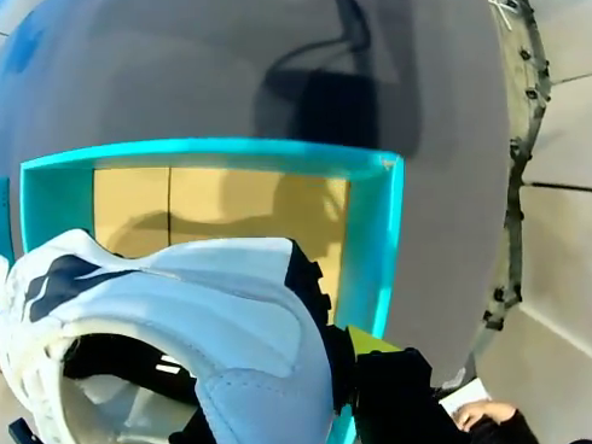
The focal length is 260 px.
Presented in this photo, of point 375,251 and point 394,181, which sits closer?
point 394,181

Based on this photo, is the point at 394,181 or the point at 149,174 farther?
the point at 149,174

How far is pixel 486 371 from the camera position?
3.165 ft

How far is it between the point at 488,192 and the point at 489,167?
3.5cm

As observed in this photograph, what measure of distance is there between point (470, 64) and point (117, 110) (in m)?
0.503

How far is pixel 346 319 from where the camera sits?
9.67 inches

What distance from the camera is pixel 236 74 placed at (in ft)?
0.869

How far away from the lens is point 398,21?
0.801 feet

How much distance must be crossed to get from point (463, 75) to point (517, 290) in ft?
4.564

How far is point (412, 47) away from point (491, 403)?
999 mm

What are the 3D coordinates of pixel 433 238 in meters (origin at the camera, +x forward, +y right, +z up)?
(0.283, 0.168, -0.020)

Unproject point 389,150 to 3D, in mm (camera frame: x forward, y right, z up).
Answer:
(272, 106, 84)

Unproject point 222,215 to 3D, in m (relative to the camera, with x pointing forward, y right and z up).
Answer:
(0.283, -0.083, 0.008)

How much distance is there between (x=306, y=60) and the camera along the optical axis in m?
0.260

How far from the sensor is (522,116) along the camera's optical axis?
901 millimetres

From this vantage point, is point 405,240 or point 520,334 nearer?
point 405,240

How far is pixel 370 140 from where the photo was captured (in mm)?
271

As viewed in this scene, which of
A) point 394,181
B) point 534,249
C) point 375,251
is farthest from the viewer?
point 534,249

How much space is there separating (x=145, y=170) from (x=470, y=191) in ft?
1.364

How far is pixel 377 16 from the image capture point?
0.804ft

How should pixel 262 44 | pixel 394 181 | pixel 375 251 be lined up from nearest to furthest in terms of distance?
1. pixel 394 181
2. pixel 375 251
3. pixel 262 44

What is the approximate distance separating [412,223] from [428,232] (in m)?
0.025

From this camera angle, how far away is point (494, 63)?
0.794 ft
